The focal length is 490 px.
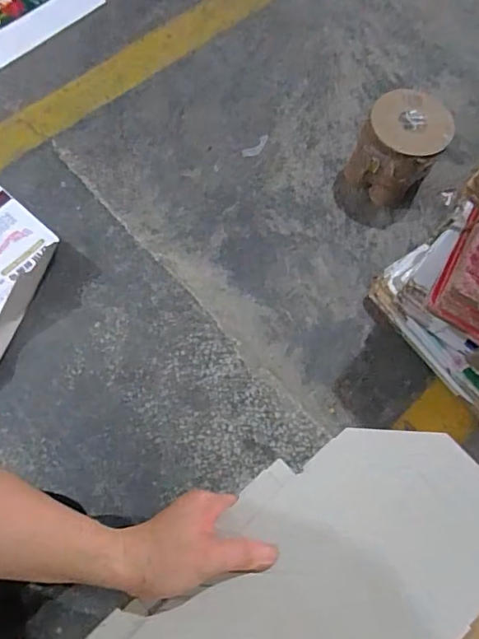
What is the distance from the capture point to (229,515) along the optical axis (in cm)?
39.1

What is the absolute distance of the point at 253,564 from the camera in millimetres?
373

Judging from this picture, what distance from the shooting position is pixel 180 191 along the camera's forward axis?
4.860ft

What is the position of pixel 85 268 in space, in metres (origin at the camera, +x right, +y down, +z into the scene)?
(-0.434, -0.142, 1.369)

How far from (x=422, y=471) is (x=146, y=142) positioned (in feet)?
4.596

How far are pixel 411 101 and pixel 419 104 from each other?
0.070 ft

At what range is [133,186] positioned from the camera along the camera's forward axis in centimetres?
149.7

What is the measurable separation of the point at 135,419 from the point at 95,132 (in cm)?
92.7

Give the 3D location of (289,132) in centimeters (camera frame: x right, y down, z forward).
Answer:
(15.9, -59.5, 155.3)

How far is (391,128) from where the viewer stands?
131.9 cm

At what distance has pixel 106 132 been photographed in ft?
5.110

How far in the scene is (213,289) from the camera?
1364mm

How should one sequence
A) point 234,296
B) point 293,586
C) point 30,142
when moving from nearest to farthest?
point 293,586
point 234,296
point 30,142

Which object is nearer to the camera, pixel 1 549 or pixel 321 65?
pixel 1 549

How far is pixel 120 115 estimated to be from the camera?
1598 millimetres

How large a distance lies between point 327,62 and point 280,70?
0.163 metres

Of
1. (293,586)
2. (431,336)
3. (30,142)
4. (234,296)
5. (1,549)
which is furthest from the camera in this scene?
(30,142)

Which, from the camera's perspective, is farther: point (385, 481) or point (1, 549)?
point (385, 481)

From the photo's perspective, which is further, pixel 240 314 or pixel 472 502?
pixel 240 314

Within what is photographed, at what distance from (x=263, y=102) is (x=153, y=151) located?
1.412 ft

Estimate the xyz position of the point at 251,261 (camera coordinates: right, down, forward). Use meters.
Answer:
(0.034, -0.166, 1.395)

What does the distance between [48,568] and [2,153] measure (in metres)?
1.510

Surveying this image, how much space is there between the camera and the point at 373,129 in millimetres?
1348
